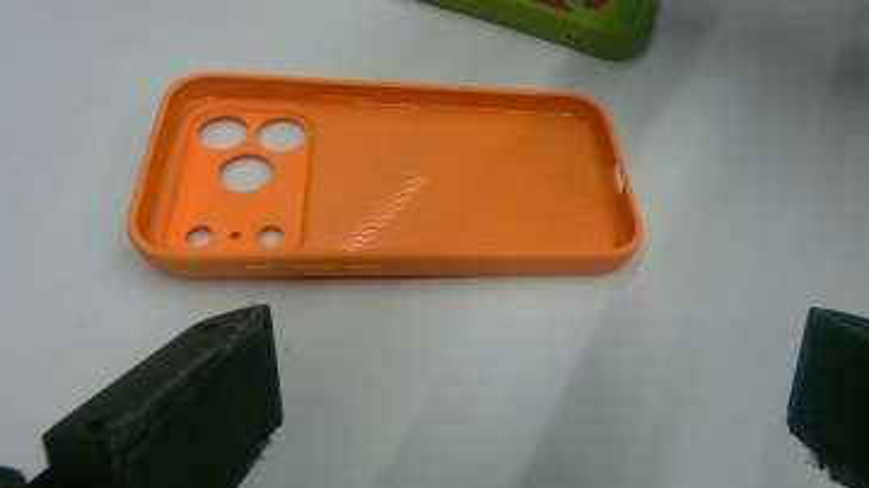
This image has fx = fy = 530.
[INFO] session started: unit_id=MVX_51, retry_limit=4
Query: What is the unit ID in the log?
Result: MVX_51
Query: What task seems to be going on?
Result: The gripper seems to be getting ready to pick up something from the table.
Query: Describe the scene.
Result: An orange phone case lies with its open side up on a plain, light-coloured surface. Part of a green object with a red patch shows at the top edge. Two dark gripper fingers reach in from the lower left and right.
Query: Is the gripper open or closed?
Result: The gripper is open, with a wide gap between its fingers.
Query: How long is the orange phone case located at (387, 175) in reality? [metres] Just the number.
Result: 0.158
